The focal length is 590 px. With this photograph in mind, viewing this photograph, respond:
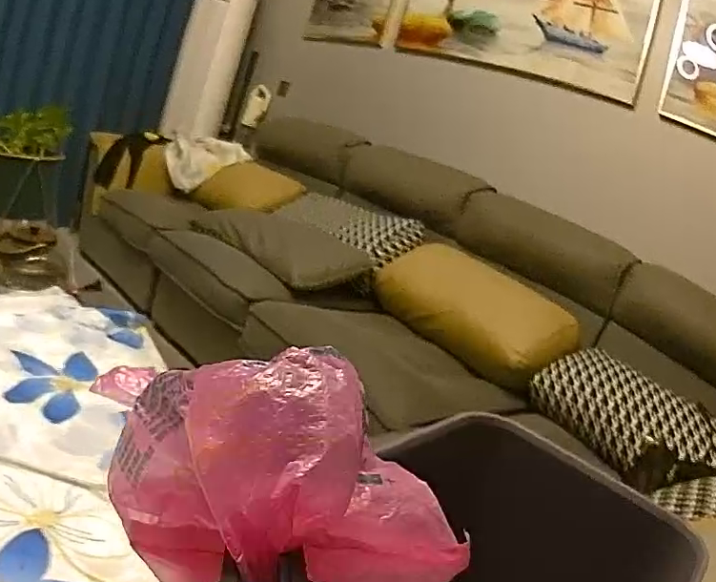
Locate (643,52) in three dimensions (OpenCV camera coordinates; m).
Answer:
(1.053, -0.901, 1.814)

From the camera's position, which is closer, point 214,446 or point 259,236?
point 214,446

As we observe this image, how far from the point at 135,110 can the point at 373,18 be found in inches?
57.48

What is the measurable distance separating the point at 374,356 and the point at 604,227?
1.043 meters

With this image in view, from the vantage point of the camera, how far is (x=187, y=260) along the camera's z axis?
1855mm

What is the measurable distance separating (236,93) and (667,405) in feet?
9.609

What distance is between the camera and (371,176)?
239.2 cm

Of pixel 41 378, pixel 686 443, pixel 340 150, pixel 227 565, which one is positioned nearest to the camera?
pixel 227 565

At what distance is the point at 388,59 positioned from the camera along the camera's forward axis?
2631mm

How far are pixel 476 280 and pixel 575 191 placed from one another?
0.593m

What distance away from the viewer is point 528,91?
2.142 m

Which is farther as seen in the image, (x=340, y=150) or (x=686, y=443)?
(x=340, y=150)

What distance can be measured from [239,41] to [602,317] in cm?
247.3

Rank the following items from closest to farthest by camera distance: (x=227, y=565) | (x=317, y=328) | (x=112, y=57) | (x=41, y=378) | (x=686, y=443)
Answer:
1. (x=227, y=565)
2. (x=41, y=378)
3. (x=686, y=443)
4. (x=317, y=328)
5. (x=112, y=57)

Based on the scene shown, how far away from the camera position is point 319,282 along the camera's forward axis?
179.8 cm

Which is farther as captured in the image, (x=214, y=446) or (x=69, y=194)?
(x=69, y=194)

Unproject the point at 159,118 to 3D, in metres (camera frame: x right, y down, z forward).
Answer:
(-1.135, -1.070, 3.247)

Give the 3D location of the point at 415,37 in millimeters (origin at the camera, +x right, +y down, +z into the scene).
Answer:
(297, -1181, 2520)

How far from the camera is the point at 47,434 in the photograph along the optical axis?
0.342 m

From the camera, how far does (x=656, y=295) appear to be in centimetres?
160.7

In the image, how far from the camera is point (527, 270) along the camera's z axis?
6.249 ft

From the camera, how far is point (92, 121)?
2.971m

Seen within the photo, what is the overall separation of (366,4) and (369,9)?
39 mm
